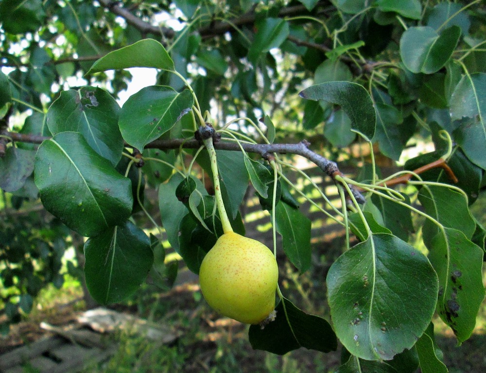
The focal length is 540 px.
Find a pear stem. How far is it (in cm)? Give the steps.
Position in the image: (217, 185)
Edges: (207, 139), (227, 232)
Size in pixels = √((227 - 207)² + (232 - 139)²) = 95 px
Real size ≈ 5.4 cm
Depth = focal length · real size / size in pixels = 540 · 5.4 / 95 = 30.7 cm
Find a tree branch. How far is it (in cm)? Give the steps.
Position in the image: (231, 146)
Edges: (8, 132), (360, 193)
Size in pixels = √((360 - 8)² + (193 - 132)²) = 357 px
Real size ≈ 22.3 cm
Depth = focal length · real size / size in pixels = 540 · 22.3 / 357 = 33.7 cm
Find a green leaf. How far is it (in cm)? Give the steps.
Position in the image: (381, 296)
Edges: (369, 359), (392, 236)
Size in pixels = √((392 - 369)² + (359 - 236)²) = 125 px
Real size ≈ 6.7 cm
Depth = focal length · real size / size in pixels = 540 · 6.7 / 125 = 28.9 cm
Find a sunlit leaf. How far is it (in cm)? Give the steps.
Position in the image: (116, 262)
Edges: (98, 301), (134, 225)
Size in pixels = √((134 - 98)² + (301 - 225)²) = 84 px
Real size ≈ 5.3 cm
Depth = focal length · real size / size in pixels = 540 · 5.3 / 84 = 34.1 cm
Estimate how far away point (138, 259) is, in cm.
34.3
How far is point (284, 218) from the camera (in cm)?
36.6
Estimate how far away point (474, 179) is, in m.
0.392
